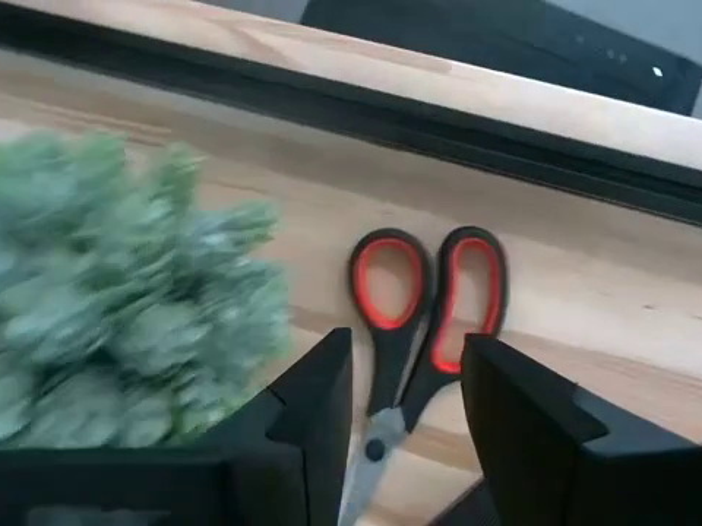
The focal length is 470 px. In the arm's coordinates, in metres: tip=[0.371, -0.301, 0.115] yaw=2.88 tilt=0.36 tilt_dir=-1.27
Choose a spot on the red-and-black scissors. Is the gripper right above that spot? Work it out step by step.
Red-and-black scissors: pixel (395, 403)
Where the gripper would land: (438, 292)
Offset right in the image ~ -0.019 m
Offset up in the image ~ -0.051 m
Image right, in the arm's axes = (cos(yaw), sin(yaw)) = (cos(2.88), sin(2.88)) = (-0.966, 0.259)
Image up, in the arm's axes = (-sin(yaw), cos(yaw)) = (-0.259, -0.966)
Move = offset right * image right + offset up * image up = -0.019 * (-0.966, 0.259) + (-0.051) * (-0.259, -0.966) = (0.032, 0.044) m
Target = tip + move = (0.371, -0.301) + (0.032, 0.044) = (0.403, -0.257) m
Distance to move = sqrt(0.032**2 + 0.044**2) = 0.054 m
Lined up (within 0.02 m)? 0.054 >= 0.02, so no
